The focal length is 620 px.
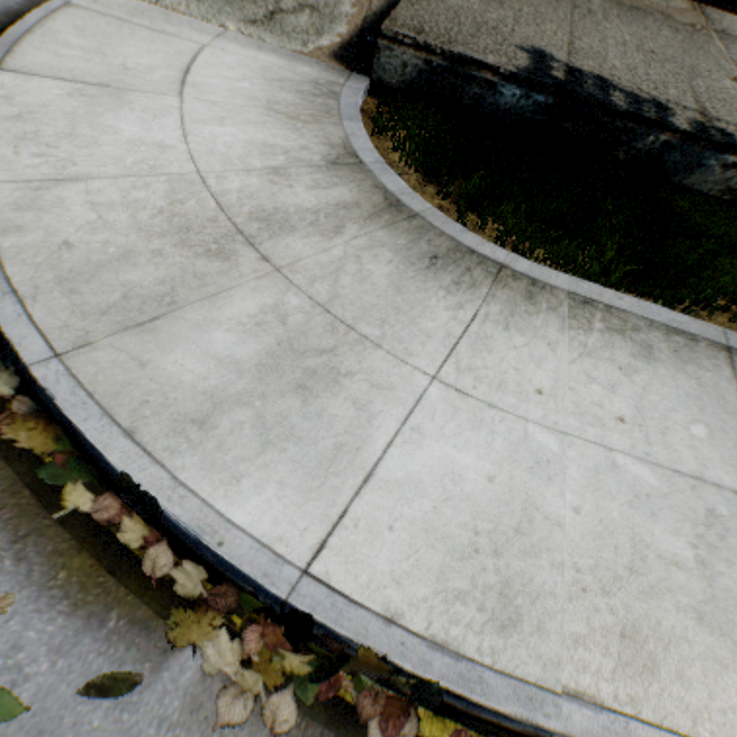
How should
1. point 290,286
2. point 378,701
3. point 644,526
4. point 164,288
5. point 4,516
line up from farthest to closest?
point 290,286, point 164,288, point 644,526, point 4,516, point 378,701

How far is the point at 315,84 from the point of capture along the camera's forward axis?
18.6 feet

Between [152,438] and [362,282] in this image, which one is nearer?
[152,438]

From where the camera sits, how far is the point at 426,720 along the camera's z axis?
252 cm

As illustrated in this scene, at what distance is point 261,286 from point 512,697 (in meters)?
2.44

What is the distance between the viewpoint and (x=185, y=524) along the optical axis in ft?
8.57

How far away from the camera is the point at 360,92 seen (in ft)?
19.0

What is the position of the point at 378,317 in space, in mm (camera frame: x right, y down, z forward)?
(59, -313, 3717)

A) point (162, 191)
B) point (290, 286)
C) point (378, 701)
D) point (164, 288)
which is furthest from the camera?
point (162, 191)

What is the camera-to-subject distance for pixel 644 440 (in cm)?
354

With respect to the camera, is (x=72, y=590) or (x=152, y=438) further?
(x=152, y=438)

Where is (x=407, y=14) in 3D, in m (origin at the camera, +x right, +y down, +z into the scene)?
(0.39, -3.58, 6.08)

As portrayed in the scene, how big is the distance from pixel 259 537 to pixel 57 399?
44.8 inches

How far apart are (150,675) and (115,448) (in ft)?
3.04

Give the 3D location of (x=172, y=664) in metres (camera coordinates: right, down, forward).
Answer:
(-0.75, 1.12, 2.45)

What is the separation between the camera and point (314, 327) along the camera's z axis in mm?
3540

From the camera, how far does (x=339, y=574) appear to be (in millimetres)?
2617

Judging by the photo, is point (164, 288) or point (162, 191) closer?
point (164, 288)

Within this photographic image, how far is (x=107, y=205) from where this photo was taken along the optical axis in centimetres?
385

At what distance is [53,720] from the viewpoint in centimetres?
225

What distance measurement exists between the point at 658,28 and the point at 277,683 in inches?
355

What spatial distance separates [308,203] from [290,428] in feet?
6.44

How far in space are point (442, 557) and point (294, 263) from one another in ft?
6.61
